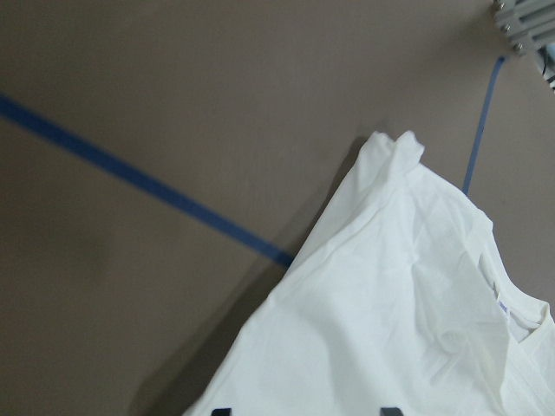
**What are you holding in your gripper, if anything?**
Nothing that I can clearly see

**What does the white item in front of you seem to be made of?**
It seems to be made of soft woven or knitted fabric.

**Of the two, the spot at pixel 233,182 and the shirt at pixel 389,329, which is closest to the camera?**
The nearer to the camera, of the spot at pixel 233,182 and the shirt at pixel 389,329, is the spot at pixel 233,182.

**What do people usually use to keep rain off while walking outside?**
An umbrella

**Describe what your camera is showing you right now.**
A crumpled white garment, apparently a shirt, lies on a flat brownish-grey surface. Blue lines run across the surface, and part of a metallic grey object with holes or slots shows in the top right corner. The tips of something dark are just visible at the bottom edge.

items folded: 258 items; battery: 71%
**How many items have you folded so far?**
258 items

